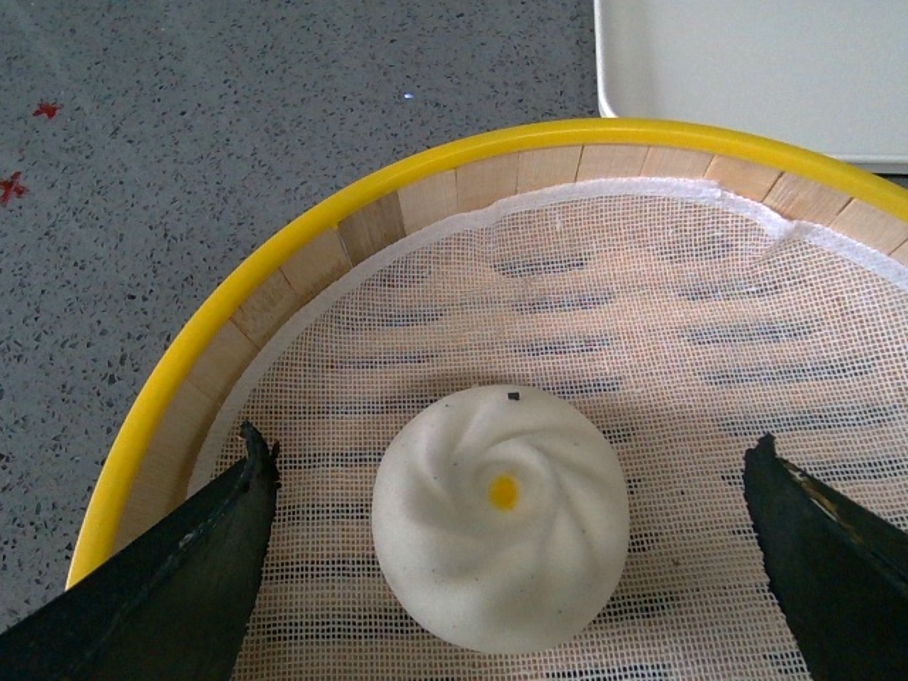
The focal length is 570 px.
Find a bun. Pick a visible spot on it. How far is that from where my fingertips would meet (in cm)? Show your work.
Where the fingertips would meet: at (502, 468), depth ≈ 10.2 cm
Bun: at (500, 518), depth ≈ 10.6 cm
Forward = object depth − fingertip depth = 10.6 − 10.2 = 0.4 cm
Right of the fingertips ≈ 0.0 cm
Down from the fingertips ≈ 1.0 cm
Total distance = √(forward² + right² + down²) = √(0.4² + 0.0² + 1.0²) = 1.1 cm
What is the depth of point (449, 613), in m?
0.108
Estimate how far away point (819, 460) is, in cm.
14.0
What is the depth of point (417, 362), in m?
0.156
